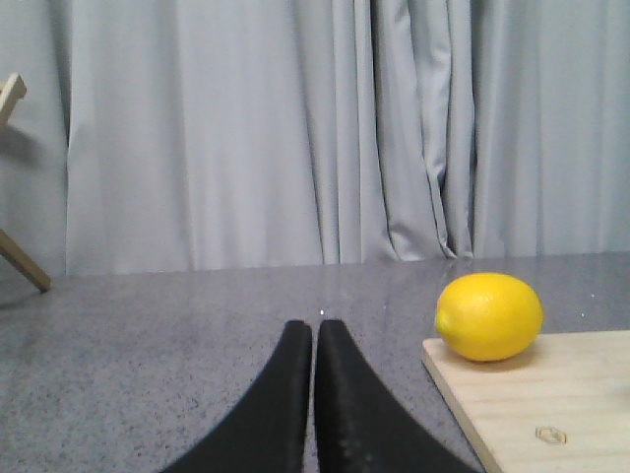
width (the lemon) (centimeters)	7.8
